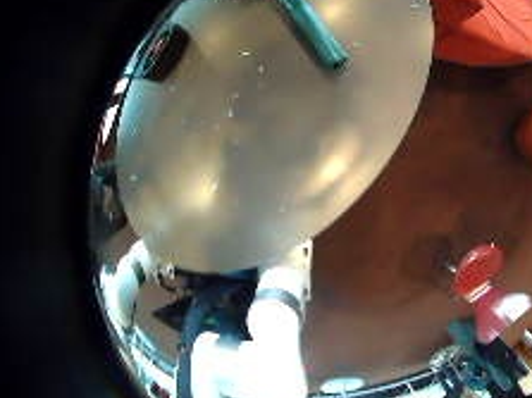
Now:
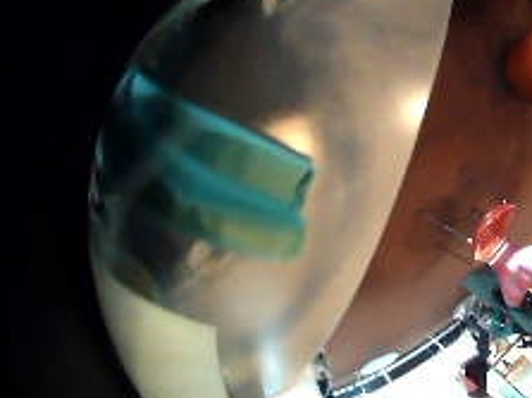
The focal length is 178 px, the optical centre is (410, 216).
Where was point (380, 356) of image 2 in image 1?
[344, 377]
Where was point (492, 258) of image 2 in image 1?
[473, 296]
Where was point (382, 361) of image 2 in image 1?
[345, 383]
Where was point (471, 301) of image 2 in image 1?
[451, 351]
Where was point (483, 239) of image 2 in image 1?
[466, 275]
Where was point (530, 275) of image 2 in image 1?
[508, 320]
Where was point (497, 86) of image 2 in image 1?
[504, 151]
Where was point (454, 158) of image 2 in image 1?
[456, 203]
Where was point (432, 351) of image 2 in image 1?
[401, 391]
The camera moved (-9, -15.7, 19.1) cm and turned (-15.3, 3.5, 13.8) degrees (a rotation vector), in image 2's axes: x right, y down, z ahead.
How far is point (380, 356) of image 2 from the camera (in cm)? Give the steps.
In image 1: (344, 377)
Lens distortion: too large to triangulate
Depth ≈ 198.4 cm
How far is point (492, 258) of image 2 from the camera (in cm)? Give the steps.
In image 1: (473, 296)
Lens distortion: too large to triangulate
Depth ≈ 119.4 cm
